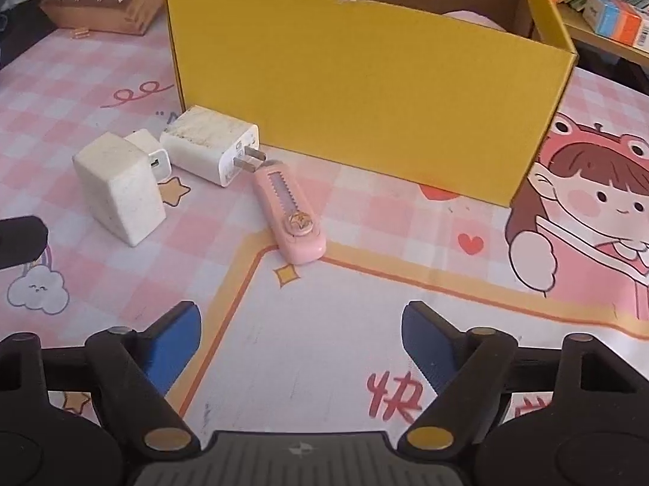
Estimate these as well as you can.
Between the yellow box at (311, 30) and the pink gadget at (298, 227), the bigger one in real life is the yellow box.
The yellow box at (311, 30) is the target; the vertical direction the pink gadget at (298, 227) needs to travel in the image is up.
